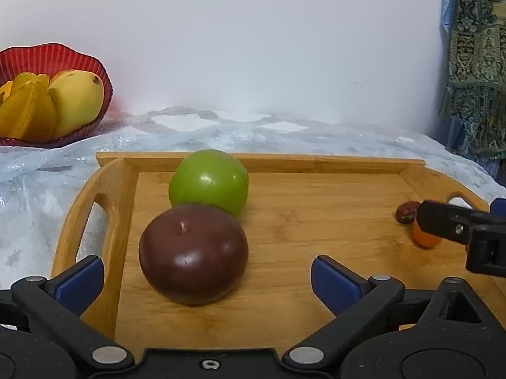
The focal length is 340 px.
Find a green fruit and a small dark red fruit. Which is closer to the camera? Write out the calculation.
Green fruit: pixel (210, 181), depth ≈ 22.8 cm
Small dark red fruit: pixel (406, 211), depth ≈ 26.5 cm
Compare the depths: 22.8 < 26.5
Closer to the camera: green fruit
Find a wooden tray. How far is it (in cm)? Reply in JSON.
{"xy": [324, 208], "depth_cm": 29.0}
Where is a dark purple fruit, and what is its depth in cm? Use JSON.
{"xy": [194, 253], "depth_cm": 17.9}
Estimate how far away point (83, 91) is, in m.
0.389
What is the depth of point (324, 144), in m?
0.458
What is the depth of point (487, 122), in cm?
49.4
